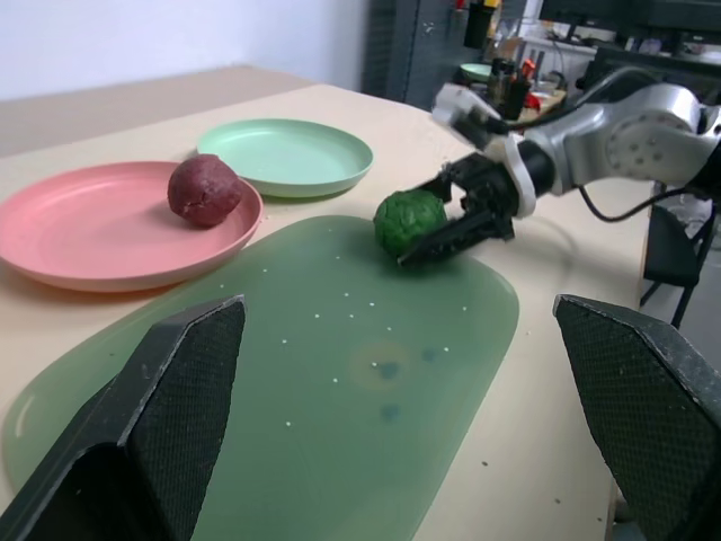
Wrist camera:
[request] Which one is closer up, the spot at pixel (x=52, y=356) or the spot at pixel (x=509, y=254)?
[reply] The spot at pixel (x=52, y=356).
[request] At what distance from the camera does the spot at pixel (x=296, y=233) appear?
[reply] Around 38.3 cm.
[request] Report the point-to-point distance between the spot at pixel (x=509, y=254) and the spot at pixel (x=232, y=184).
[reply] Around 24.5 cm.
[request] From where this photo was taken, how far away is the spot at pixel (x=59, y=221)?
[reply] Around 35.1 cm.
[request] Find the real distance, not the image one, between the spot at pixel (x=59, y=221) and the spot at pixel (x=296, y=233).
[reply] Around 18.9 cm.
